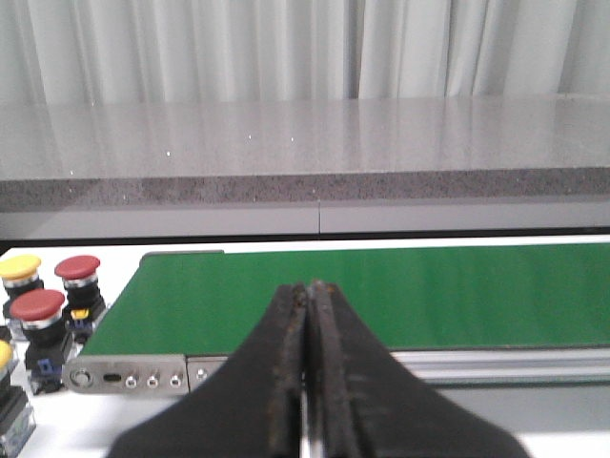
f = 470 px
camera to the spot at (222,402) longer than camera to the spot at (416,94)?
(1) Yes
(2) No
2

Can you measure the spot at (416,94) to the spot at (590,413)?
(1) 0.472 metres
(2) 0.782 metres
2

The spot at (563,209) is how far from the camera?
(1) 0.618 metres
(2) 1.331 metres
1

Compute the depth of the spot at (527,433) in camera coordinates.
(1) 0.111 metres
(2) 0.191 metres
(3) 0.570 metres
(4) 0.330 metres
4

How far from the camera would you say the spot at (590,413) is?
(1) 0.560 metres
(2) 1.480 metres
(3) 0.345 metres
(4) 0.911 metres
3

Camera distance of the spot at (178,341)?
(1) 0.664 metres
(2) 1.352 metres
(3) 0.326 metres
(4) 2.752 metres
3

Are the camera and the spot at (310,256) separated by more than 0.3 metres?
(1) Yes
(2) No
1

